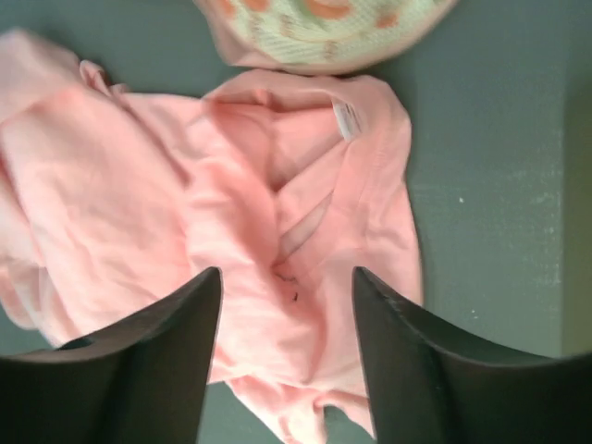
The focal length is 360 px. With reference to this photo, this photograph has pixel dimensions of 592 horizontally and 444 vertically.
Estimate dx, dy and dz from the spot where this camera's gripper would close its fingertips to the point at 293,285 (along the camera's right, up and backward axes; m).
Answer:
(0.002, -0.028, -0.141)

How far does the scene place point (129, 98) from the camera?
30.4cm

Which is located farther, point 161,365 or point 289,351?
point 289,351

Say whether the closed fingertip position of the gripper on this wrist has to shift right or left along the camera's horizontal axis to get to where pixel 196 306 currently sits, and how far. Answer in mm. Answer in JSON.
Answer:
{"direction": "left", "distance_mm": 26}

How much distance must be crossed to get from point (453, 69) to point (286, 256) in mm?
178

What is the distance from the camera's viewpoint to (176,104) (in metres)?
0.289

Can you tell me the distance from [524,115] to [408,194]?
0.081m

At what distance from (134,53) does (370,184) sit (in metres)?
0.220

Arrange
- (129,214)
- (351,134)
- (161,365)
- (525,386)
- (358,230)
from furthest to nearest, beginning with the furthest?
(129,214), (358,230), (351,134), (161,365), (525,386)

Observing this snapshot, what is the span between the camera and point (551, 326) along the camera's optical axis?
240 mm

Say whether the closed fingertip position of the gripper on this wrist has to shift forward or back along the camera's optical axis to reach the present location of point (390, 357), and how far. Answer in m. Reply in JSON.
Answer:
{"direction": "back", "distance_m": 0.056}

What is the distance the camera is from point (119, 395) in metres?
0.060

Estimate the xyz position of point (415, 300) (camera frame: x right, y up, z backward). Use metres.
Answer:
(0.088, -0.055, -0.265)

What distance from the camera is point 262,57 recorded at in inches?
9.46

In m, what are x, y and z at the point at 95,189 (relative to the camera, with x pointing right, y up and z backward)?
(-0.182, 0.033, -0.328)

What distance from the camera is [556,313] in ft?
0.775

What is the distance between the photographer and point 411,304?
0.104 metres

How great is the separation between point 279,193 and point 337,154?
51 mm

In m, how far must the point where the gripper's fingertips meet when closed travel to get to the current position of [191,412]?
0.063

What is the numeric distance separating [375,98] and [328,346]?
7.02 inches

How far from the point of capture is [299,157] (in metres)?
0.268

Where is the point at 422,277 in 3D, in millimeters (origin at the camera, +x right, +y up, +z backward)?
(92, -38, -264)

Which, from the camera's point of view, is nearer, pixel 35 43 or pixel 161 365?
pixel 161 365

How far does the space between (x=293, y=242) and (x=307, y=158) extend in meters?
0.071

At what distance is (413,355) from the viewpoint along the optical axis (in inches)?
3.00

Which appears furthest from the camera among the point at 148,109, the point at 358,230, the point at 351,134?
the point at 148,109

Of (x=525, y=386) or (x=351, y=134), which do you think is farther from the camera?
(x=351, y=134)
